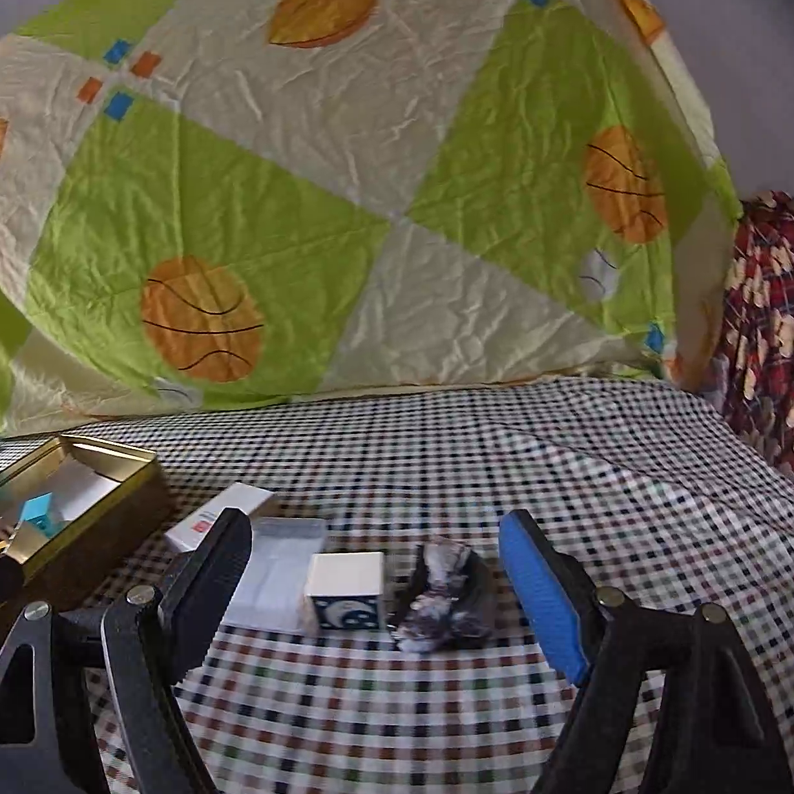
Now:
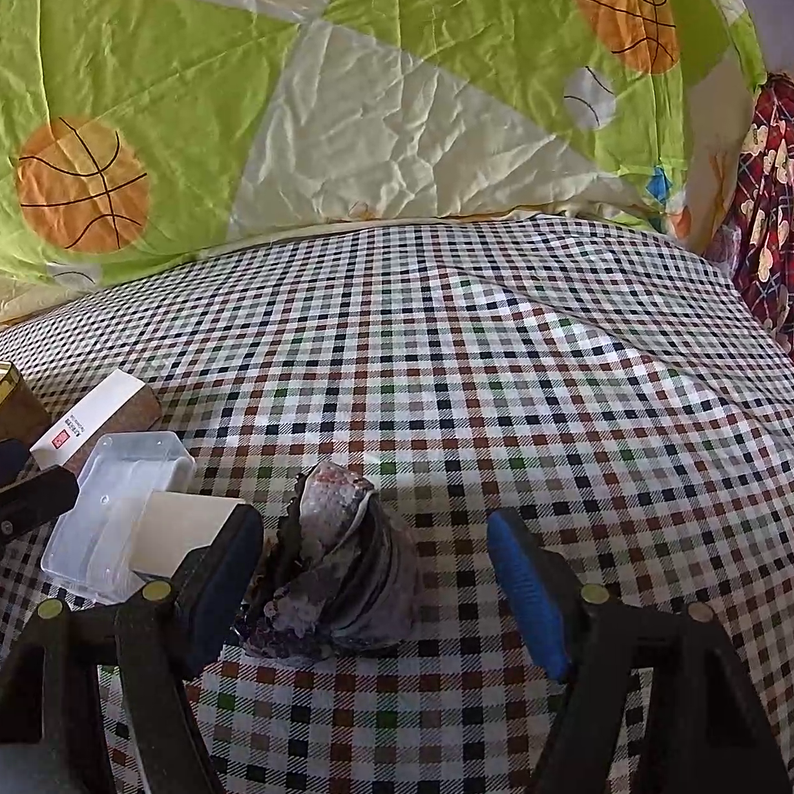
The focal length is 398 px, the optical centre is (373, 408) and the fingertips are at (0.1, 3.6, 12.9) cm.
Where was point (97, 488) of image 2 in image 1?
[257, 554]
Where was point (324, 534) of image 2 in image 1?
[445, 568]
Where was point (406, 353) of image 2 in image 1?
[471, 482]
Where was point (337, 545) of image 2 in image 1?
[454, 572]
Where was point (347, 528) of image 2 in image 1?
[458, 564]
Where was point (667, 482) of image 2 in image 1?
[650, 548]
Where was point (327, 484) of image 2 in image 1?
[441, 544]
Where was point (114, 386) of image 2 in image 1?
[244, 491]
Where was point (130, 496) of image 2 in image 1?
[286, 558]
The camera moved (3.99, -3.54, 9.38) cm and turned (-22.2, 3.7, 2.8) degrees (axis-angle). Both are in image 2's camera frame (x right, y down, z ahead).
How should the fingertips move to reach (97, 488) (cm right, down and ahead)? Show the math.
Match in image 1: (257, 554)
Lens distortion: too large to triangulate
Depth by eye ≈ 14.3 cm
Right of the camera ≈ -12.3 cm
Down from the camera ≈ 3.6 cm
Offset = (right, down, depth) − fingertips = (-12.3, 3.6, 14.3) − (0.1, 3.6, 12.9) = (-12.4, 0.0, 1.4) cm
Between the fingers? no
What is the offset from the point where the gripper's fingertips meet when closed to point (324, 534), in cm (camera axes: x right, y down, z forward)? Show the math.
Match in image 1: (445, 568)
Lens distortion: too large to triangulate
Depth by eye ≈ 11.4 cm
Right of the camera ≈ -1.5 cm
Down from the camera ≈ 3.8 cm
Offset = (right, down, depth) − fingertips = (-1.5, 3.8, 11.4) − (0.1, 3.6, 12.9) = (-1.6, 0.2, -1.5) cm
Between the fingers? yes
